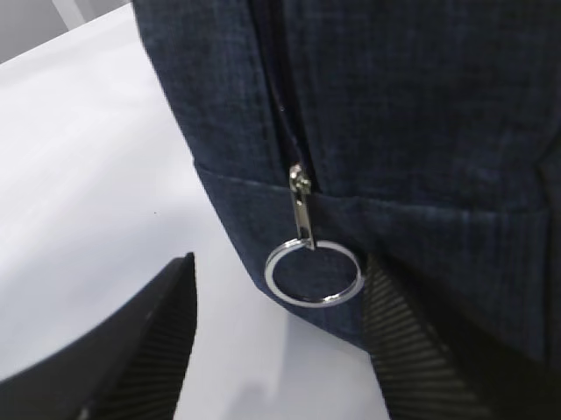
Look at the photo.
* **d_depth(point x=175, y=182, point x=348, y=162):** 19 cm
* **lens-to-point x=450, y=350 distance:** 7 cm
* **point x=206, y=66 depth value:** 11 cm
